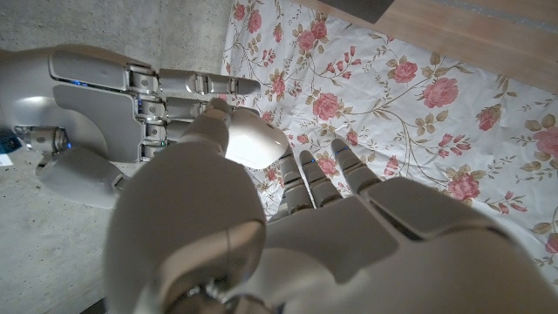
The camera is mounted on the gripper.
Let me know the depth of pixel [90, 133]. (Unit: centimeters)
approx. 16.2 centimeters
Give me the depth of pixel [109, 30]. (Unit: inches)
approx. 23.0 inches
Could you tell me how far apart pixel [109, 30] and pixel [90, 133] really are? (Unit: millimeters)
approx. 642 millimeters
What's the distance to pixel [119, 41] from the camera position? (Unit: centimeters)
approx. 61.5 centimeters
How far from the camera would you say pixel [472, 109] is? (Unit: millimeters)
approx. 418 millimeters
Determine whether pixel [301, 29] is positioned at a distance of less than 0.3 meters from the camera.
no
